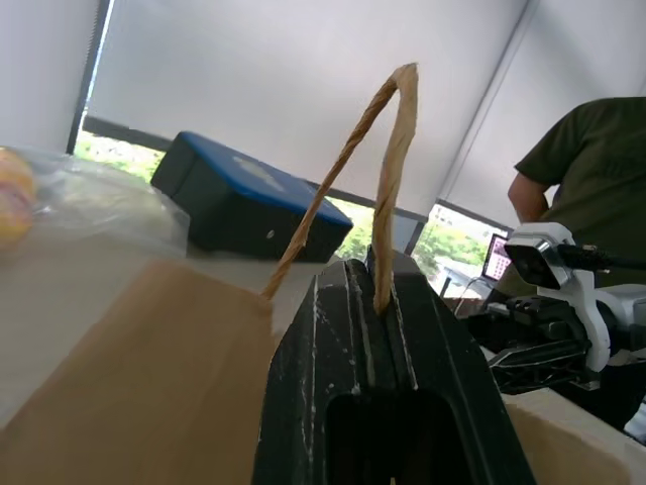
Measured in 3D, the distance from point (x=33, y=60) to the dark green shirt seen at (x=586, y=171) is 109 centimetres.
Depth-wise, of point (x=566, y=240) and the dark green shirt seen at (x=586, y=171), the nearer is point (x=566, y=240).
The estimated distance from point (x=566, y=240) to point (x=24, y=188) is 50 centimetres.
